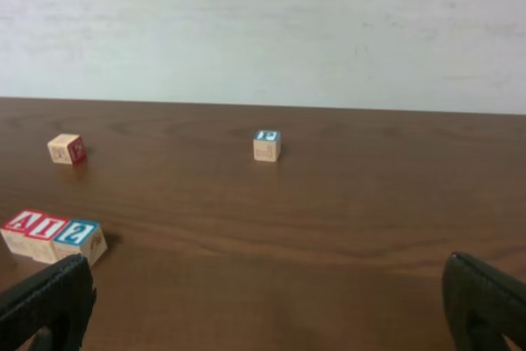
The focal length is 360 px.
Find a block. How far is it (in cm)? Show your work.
Pixel: (266, 141)
Edges: (266, 130), (266, 160)
Size in the image = 160 − 130 = 30 px
Actual size ≈ 3.9 cm
Depth = focal length × actual size / size in the image = 360 × 3.9 / 30 = 46.8 cm
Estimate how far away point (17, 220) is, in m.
0.336
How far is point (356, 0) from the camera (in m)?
0.554
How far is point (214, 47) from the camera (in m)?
0.630
